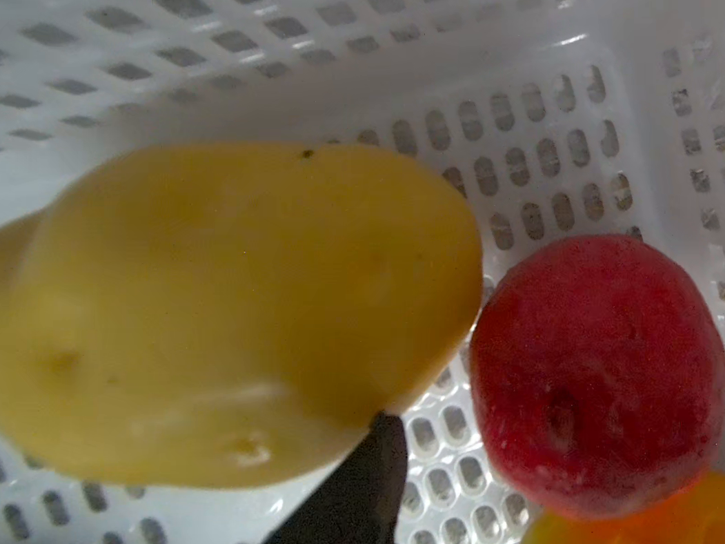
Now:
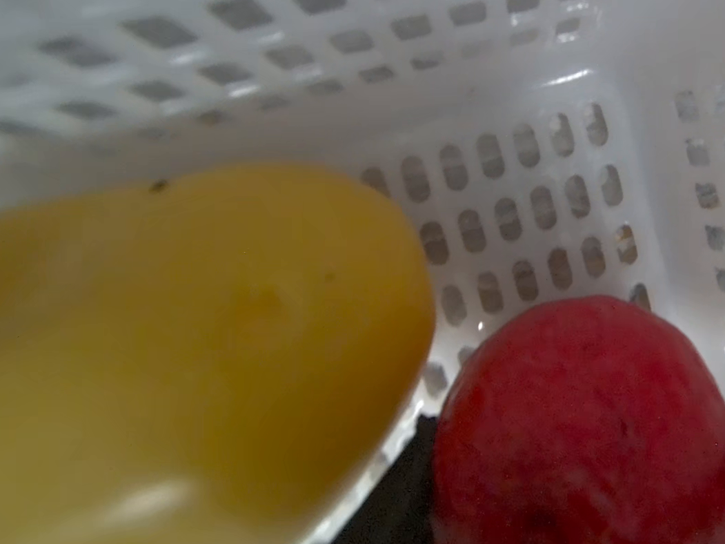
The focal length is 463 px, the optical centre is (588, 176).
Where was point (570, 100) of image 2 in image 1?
[571, 62]
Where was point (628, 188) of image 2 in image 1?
[623, 141]
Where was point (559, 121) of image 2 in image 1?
[562, 82]
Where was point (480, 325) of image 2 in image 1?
[494, 258]
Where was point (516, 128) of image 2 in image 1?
[525, 87]
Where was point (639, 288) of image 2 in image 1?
[634, 231]
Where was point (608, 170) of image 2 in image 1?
[606, 124]
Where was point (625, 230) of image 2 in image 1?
[621, 179]
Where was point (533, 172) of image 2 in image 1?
[539, 125]
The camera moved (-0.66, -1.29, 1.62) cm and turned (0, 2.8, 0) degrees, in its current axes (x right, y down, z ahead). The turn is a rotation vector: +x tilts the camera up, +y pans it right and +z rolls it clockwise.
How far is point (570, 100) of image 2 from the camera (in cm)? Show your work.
Match in image 1: (571, 62)
Lens distortion: small, but non-square pixels can throw off triangulation
Estimated depth: about 12.1 cm
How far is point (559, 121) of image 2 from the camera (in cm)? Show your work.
Match in image 1: (562, 82)
Lens distortion: small
Without the rotation = (562, 82) rotated by (0, -2.8, 0) degrees = (539, 82)
Shift in y = 82 - 121 = -39 px
Pixels from centre = 82 - 176 = -94 px
Depth = (focal length * move down - pixels from centre * move ahead) / shift = (463 * (-1.29) - (-94) * 1.62) / (-39) = (-597.27 - (-152.28)) / (-39) = -444.99 / (-39) = 11.4 cm
